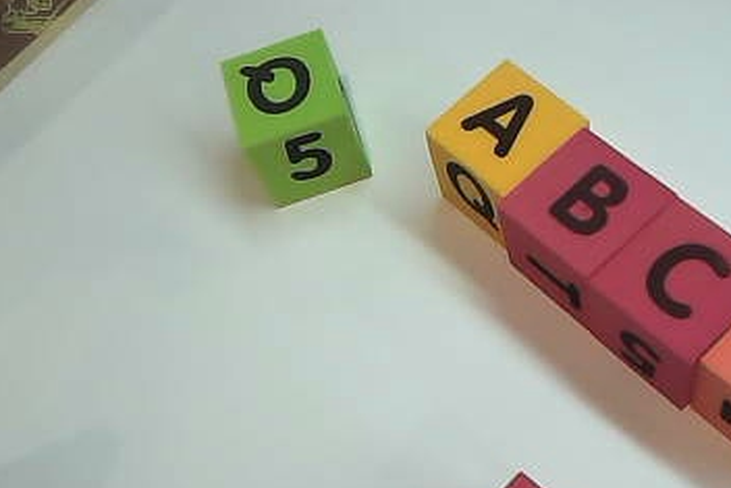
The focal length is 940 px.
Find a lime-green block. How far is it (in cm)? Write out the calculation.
Pixel: (293, 113)
Endpoints: (270, 46), (319, 194)
Size in the image = sqrt((319 - 270)^2 + (194 - 46)^2) = 156 px
Physical size: about 7.0 cm
Distance from the camera = focal length * physical size / size in the image = 940 * 7.0 / 156 = 42.2 cm
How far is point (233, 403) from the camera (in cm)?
42.1
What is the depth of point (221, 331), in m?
0.438
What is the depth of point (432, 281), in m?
0.428
